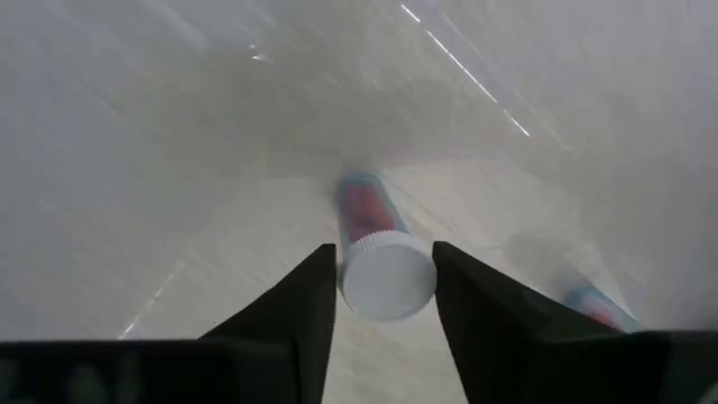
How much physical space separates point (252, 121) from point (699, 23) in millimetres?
177

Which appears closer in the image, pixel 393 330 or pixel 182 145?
pixel 182 145

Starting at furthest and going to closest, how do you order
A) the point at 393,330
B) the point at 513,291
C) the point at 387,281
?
1. the point at 393,330
2. the point at 387,281
3. the point at 513,291

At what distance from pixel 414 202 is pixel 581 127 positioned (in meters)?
0.08

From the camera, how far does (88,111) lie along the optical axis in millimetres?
137

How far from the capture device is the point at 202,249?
0.16 m

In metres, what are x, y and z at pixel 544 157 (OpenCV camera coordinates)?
(0.081, -0.019, 0.157)

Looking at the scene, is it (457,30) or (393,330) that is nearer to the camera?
(457,30)

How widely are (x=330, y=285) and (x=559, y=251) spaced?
0.451 ft

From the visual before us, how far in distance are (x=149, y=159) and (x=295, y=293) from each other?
4.23 inches

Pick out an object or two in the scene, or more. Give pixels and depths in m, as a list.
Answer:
- small white-capped medicine bottle (385, 267): 0.099 m

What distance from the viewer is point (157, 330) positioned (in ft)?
0.58

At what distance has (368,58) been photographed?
137 mm

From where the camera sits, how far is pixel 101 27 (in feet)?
0.41

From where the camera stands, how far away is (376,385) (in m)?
0.20

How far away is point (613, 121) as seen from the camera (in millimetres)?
153

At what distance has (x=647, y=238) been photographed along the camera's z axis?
0.18 meters

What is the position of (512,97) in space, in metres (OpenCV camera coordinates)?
(0.063, -0.042, 0.146)
